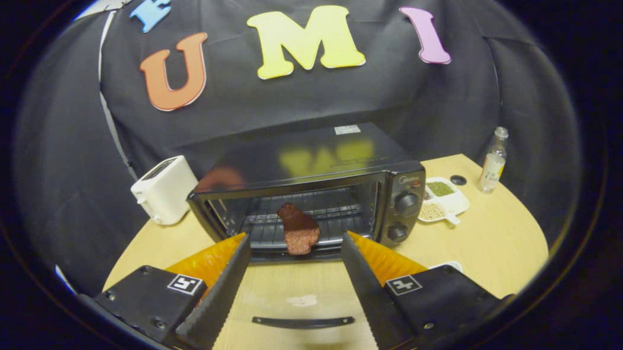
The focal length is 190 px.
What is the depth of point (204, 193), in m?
0.230
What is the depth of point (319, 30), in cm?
47.1
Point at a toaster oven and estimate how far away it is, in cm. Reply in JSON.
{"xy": [324, 183], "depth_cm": 21.1}
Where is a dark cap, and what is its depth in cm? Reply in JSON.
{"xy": [458, 179], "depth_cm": 38.6}
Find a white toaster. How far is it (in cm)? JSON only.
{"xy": [164, 190], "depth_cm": 41.8}
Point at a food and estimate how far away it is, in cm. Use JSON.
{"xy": [298, 229], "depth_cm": 29.1}
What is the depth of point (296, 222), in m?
0.308
